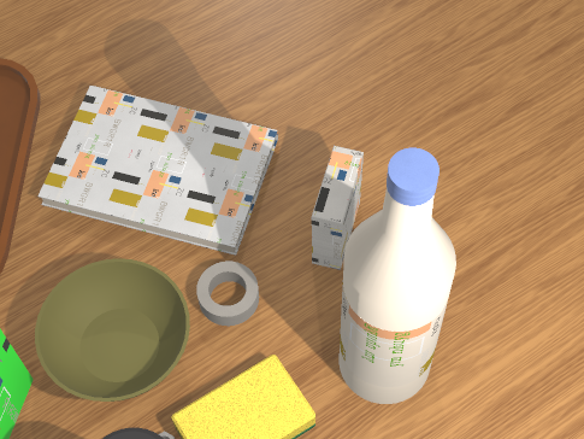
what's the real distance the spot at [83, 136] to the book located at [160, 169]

Best guess: 8.1 centimetres.

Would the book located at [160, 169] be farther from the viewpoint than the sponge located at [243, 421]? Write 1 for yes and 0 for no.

1

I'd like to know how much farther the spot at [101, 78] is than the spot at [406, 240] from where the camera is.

Around 36.5 centimetres, I think.

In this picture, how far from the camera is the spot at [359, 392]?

86.7 centimetres, roughly.

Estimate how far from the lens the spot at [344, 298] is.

Somewhere near 75.8 centimetres.

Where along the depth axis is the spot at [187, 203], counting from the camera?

About 94.8 centimetres.

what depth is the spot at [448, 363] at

The camera is 88.7 centimetres from the spot at [448, 363].

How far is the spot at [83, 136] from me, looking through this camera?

Roughly 98.4 centimetres from the viewpoint.

